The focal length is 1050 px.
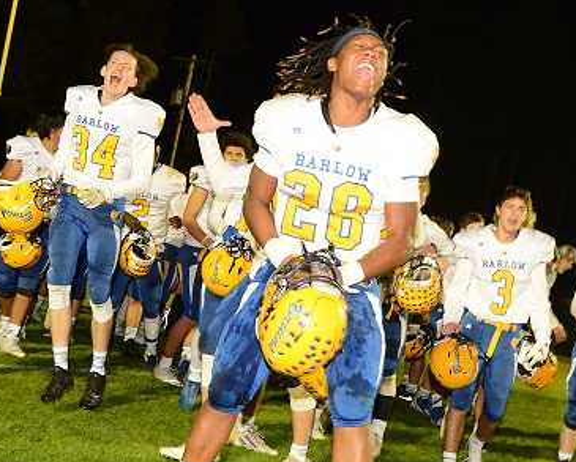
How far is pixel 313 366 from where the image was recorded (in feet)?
11.8

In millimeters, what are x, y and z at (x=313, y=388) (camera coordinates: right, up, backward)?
(93, -578, -3832)

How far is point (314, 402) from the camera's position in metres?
5.91

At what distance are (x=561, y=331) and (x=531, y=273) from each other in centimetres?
119

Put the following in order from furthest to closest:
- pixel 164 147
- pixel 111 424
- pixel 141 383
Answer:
pixel 164 147
pixel 141 383
pixel 111 424

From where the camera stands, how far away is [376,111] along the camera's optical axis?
163 inches

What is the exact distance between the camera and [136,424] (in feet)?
20.9

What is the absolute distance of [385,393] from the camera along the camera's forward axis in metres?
7.25

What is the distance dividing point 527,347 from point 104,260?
112 inches

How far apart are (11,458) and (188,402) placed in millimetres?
2108

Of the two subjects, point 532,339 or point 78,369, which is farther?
point 78,369

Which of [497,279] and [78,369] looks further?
[78,369]

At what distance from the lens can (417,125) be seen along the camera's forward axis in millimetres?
4064

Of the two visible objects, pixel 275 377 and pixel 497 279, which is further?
pixel 275 377

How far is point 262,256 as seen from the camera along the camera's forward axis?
4162 millimetres

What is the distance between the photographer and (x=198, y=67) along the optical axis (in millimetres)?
29307

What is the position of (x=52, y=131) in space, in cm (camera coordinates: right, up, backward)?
(-192, 81, -866)

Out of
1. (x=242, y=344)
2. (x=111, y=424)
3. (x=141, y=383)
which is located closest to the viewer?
(x=242, y=344)

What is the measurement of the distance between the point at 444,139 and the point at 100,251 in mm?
35436

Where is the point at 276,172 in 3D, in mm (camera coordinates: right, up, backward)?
(-43, 228, -4110)

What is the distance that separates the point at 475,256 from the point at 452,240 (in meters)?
0.46

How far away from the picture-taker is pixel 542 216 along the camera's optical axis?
1929 inches

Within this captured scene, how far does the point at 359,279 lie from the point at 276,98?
0.92m
